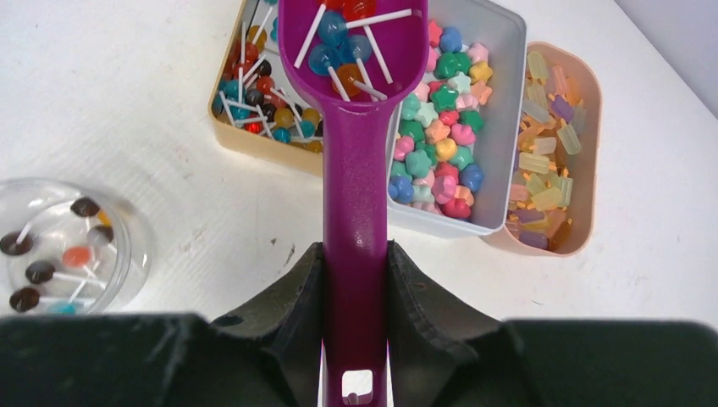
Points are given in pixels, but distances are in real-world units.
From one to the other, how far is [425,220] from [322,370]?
0.507 feet

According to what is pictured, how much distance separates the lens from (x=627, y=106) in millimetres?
410

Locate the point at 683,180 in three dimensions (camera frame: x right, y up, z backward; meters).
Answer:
(0.376, 0.031, -0.420)

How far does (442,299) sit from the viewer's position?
89 millimetres

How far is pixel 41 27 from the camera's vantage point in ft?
0.823

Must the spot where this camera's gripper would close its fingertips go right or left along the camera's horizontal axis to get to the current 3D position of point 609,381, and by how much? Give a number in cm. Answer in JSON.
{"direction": "right", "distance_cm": 2.2}

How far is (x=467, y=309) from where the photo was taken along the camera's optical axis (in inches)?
3.28

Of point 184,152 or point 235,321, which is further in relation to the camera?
point 184,152

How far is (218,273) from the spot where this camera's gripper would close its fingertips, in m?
0.154

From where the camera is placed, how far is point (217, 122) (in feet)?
0.734

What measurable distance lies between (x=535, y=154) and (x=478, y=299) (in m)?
0.137

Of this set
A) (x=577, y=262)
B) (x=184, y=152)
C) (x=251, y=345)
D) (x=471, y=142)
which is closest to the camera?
(x=251, y=345)

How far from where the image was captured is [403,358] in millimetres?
86

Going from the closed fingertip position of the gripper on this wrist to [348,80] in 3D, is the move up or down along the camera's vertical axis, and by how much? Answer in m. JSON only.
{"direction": "up", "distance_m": 0.064}

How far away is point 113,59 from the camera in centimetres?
26.1

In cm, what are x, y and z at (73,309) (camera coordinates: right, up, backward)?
(-17.7, -6.4, -22.4)

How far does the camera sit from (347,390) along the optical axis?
117mm

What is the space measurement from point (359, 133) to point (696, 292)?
47.6 cm

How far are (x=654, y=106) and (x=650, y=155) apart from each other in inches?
2.46

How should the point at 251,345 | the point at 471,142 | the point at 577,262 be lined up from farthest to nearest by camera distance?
1. the point at 577,262
2. the point at 471,142
3. the point at 251,345

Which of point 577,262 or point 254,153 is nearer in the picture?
point 254,153

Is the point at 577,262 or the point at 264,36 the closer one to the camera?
the point at 264,36

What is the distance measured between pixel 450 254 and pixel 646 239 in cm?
23.9

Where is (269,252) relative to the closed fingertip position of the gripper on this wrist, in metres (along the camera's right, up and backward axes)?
(-0.066, -0.016, -0.125)

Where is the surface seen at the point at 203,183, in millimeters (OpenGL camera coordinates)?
(-115, 17, -268)

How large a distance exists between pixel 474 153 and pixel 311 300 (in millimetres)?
276

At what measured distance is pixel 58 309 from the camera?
0.726 feet
